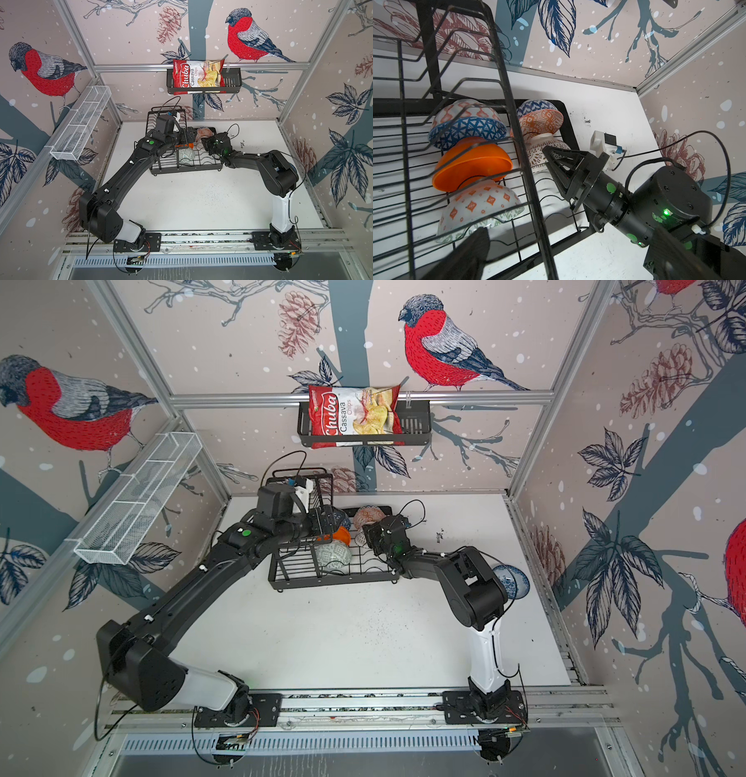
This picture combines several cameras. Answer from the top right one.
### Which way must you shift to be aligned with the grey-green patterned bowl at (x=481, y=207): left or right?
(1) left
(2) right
1

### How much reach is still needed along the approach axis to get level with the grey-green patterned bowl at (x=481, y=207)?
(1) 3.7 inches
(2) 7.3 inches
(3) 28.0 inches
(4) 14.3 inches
1

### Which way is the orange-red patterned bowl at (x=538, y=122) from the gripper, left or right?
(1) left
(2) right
1

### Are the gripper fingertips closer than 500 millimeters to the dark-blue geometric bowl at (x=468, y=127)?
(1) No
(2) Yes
2

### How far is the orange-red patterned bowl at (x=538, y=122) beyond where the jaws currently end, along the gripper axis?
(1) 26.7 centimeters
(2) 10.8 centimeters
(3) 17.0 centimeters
1

